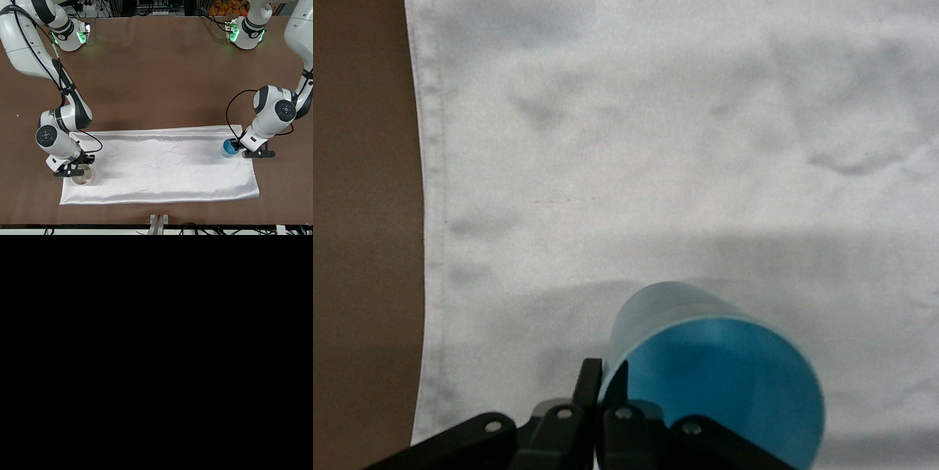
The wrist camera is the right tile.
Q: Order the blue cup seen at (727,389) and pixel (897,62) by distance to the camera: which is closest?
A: blue cup seen at (727,389)
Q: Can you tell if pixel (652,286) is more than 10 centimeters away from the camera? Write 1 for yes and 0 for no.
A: 1
